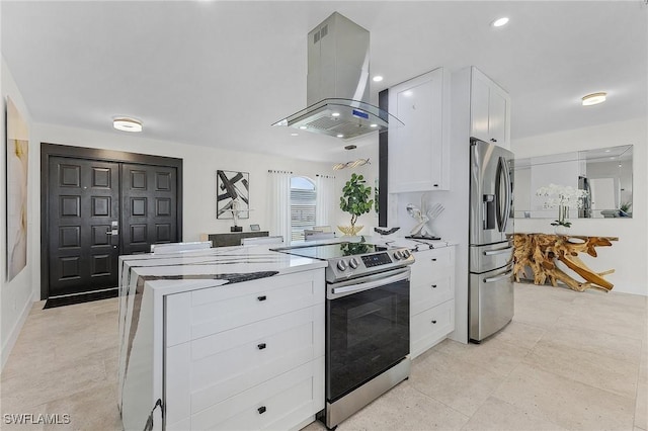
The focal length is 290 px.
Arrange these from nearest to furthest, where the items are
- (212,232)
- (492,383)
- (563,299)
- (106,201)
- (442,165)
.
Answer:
(492,383) < (442,165) < (563,299) < (106,201) < (212,232)

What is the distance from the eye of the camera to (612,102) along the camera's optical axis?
3.57 m

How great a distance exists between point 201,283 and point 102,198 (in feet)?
15.2

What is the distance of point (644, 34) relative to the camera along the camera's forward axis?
87.2 inches

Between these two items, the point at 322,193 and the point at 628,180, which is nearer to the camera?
the point at 628,180

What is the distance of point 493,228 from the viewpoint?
2863mm

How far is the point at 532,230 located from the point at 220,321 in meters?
5.72

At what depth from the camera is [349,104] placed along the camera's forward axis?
6.78ft

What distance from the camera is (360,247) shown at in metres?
2.23

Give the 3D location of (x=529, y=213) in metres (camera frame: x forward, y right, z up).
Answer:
(5.15, 3.65, 0.03)

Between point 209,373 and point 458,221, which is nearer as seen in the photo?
point 209,373

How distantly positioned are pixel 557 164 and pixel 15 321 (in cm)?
754

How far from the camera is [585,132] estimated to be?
4.63 m

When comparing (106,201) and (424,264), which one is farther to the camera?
(106,201)

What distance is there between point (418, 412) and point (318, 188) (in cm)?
605

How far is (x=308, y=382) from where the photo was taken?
1585 mm

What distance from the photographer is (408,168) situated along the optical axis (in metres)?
3.01

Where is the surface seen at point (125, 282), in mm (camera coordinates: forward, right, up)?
(1704, -1173, -397)

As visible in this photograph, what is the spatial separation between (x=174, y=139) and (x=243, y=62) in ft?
10.3

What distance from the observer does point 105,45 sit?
227 cm

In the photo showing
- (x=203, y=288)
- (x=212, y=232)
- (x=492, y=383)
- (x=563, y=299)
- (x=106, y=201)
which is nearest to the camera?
(x=203, y=288)

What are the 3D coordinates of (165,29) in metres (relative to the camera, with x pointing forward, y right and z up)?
(2.11, -1.16, 1.36)

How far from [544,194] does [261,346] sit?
5449mm
